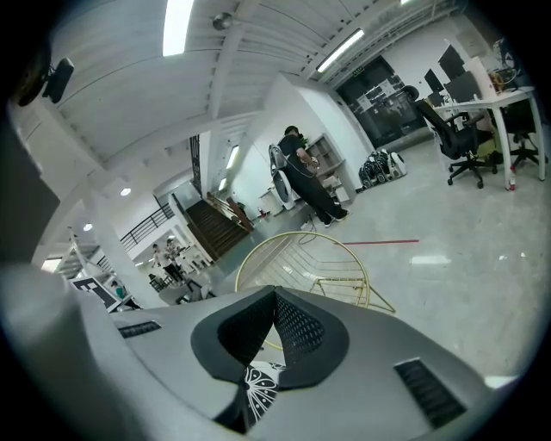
From the viewpoint of this photo, point (352, 182) is 7.0 ft away.
In this image, the depth of point (223, 152) is roughly 11.7 ft.
Point (186, 117) sits 5.2 ft from the camera.
